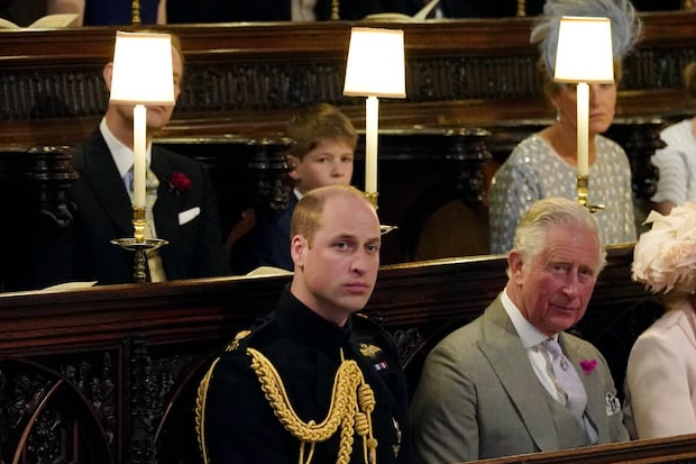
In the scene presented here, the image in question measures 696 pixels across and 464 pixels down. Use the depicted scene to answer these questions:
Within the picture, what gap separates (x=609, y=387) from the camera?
10960 mm

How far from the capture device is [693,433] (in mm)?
10314

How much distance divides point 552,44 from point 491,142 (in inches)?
16.7

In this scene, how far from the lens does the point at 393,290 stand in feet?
36.2

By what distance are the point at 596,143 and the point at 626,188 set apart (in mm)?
253

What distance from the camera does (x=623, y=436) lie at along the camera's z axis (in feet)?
35.9

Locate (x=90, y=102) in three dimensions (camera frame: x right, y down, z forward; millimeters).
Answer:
(-710, -356, 14274)

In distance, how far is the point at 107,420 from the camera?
10.0 metres

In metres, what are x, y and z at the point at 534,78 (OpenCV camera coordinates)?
(0.59, -0.48, 16.29)

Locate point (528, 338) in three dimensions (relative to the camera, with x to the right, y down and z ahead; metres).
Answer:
(0.37, 0.22, 10.65)

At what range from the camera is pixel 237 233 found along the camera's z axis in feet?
46.9

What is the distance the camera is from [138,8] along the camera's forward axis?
1487 cm

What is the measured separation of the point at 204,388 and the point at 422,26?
19.5ft

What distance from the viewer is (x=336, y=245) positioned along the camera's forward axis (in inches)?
392

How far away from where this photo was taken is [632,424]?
37.1 ft

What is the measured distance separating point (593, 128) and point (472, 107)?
2.20 meters

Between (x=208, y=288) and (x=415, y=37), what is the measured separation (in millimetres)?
5490

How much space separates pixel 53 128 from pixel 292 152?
133cm
